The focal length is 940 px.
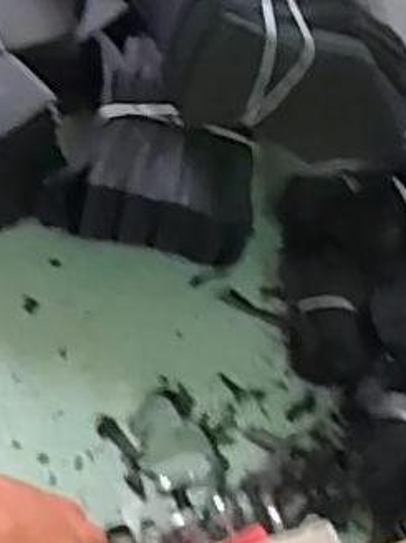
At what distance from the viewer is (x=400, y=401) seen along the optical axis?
0.551 metres

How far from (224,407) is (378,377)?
0.098m

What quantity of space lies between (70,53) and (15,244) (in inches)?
5.32

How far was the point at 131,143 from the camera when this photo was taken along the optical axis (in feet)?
1.971

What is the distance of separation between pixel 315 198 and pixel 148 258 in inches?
4.66

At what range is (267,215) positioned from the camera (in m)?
0.649

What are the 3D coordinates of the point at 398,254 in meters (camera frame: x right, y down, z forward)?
(0.119, -0.010, 0.583)

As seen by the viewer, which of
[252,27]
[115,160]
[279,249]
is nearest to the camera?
[252,27]

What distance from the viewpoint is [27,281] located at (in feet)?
2.044

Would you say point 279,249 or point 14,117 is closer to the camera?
point 14,117

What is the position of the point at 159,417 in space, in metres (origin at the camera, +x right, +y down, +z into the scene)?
(-0.027, 0.092, 0.591)

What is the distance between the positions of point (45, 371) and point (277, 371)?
0.488 ft

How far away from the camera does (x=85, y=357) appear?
605 millimetres

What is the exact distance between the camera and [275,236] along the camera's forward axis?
64.7 cm

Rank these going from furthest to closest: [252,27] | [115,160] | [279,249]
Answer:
[279,249]
[115,160]
[252,27]

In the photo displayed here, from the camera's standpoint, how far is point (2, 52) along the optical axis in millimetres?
617

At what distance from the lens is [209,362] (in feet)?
1.992

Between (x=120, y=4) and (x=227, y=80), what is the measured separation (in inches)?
5.93

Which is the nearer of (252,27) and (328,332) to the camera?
(252,27)

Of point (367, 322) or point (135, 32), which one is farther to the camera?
point (135, 32)

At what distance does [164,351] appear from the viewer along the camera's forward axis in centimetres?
60.7

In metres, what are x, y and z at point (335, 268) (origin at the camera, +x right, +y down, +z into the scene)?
(0.084, -0.002, 0.608)

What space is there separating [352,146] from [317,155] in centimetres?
2.4
